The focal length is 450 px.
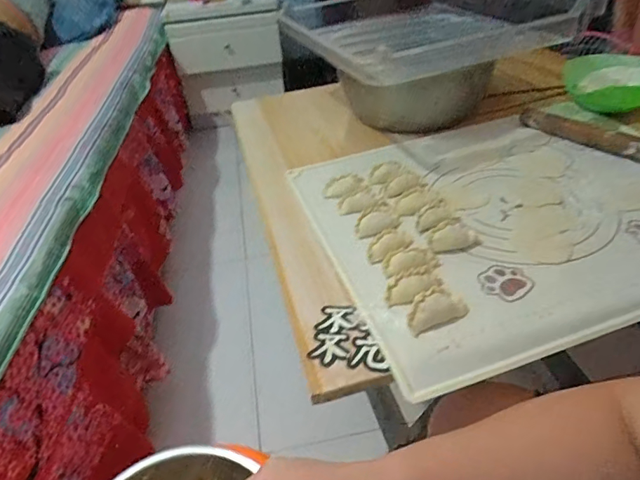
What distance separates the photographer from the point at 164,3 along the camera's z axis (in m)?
1.955

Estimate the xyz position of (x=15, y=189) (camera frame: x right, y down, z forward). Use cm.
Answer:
(-55.5, -9.1, 82.1)

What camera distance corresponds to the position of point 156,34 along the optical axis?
1.711 meters

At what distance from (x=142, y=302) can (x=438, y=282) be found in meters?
0.743

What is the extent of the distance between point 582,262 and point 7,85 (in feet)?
4.417

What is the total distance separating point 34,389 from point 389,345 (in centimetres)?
47.5

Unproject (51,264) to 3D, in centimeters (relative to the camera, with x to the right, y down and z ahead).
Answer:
(-40.5, 3.8, 68.1)

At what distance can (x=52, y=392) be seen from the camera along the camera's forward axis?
0.614 meters

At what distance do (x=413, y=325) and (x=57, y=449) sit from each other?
0.514 metres

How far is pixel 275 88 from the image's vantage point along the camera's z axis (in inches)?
77.74

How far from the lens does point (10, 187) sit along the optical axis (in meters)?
0.821

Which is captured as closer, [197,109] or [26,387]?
[26,387]

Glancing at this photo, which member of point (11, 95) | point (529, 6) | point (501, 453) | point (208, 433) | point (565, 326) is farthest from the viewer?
point (208, 433)

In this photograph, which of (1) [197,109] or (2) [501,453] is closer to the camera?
(2) [501,453]

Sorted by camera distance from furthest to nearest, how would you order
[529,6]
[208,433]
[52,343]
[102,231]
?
[208,433], [102,231], [529,6], [52,343]

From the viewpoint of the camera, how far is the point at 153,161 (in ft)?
4.329

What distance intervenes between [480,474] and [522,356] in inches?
4.53

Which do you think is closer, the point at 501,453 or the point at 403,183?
the point at 501,453

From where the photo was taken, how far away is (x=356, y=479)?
1.036 ft

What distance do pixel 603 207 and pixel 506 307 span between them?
0.701 feet

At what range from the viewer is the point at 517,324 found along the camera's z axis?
40.9 cm

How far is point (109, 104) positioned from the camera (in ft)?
3.700

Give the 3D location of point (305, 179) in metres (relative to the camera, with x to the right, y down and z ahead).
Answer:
(-0.021, -0.088, 0.656)
